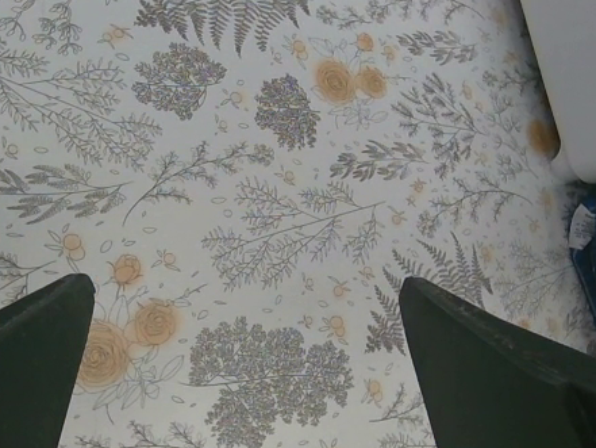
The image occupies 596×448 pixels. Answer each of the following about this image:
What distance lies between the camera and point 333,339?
0.41 meters

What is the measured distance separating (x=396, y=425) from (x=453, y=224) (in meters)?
0.18

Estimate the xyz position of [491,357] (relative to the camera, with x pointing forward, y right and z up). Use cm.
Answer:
(9.9, 3.5, -2.4)

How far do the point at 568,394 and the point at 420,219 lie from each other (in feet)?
1.33

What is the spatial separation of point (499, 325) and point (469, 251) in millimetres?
407

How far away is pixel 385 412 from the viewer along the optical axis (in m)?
0.42

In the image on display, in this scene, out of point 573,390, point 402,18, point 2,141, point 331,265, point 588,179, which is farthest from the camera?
point 588,179

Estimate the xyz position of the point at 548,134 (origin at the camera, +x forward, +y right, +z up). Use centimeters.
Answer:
(59.4, 26.8, 9.6)

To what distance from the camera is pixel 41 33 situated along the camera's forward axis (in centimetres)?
33.3

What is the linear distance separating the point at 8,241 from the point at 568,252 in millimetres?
528

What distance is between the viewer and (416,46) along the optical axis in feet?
1.69

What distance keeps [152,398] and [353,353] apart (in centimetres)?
15.9

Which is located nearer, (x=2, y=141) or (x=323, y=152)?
(x=2, y=141)

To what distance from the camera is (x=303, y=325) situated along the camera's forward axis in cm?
39.4

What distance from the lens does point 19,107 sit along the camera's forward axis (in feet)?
1.04

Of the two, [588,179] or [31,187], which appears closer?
[31,187]

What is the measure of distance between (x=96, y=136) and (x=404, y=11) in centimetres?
32.7

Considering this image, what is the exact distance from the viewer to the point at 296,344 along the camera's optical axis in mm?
388

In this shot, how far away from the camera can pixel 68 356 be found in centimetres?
12.7

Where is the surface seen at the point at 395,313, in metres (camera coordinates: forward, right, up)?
(0.441, 0.078, -0.073)

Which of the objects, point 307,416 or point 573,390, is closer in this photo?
point 573,390

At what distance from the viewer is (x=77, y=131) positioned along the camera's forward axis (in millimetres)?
334

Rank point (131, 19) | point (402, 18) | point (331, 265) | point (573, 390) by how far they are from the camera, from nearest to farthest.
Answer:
point (573, 390)
point (131, 19)
point (331, 265)
point (402, 18)
